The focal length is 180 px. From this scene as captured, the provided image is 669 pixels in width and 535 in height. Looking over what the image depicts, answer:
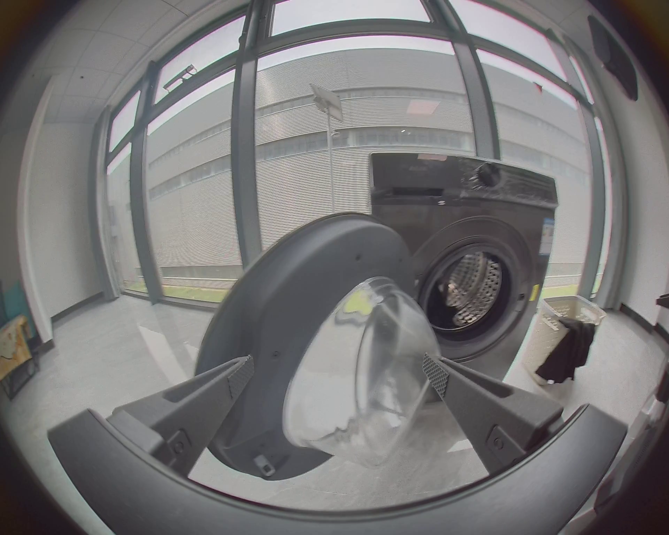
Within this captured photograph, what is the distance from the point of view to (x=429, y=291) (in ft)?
1.44

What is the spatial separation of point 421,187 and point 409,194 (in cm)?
3.0

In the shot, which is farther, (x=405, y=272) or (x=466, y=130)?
(x=466, y=130)

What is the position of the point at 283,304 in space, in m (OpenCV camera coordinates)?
(-0.041, 0.029, 0.139)

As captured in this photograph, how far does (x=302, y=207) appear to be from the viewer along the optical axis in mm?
1070

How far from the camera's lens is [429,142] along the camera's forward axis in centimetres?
82.9

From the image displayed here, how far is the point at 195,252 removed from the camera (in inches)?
49.09

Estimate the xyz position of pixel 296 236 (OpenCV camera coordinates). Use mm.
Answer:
(-34, -28, 158)

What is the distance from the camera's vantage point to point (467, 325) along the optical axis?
528 mm

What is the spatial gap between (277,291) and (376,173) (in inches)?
13.84

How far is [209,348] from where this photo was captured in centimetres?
11.3

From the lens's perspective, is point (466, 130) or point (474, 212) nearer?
point (474, 212)

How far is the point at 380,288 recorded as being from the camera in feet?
0.80

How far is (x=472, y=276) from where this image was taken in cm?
68.3

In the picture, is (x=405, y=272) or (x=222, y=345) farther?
(x=405, y=272)

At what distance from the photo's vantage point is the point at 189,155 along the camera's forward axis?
3.355 feet

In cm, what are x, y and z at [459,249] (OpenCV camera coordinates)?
(30.8, -4.4, 39.3)

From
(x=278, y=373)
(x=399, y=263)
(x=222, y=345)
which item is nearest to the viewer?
(x=222, y=345)

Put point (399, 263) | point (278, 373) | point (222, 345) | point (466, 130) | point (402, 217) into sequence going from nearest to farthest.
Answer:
1. point (222, 345)
2. point (278, 373)
3. point (399, 263)
4. point (402, 217)
5. point (466, 130)

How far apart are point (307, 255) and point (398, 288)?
0.20m

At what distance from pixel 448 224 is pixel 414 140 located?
0.80 metres

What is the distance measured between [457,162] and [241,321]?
49.8 cm

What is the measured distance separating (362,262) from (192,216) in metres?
1.53
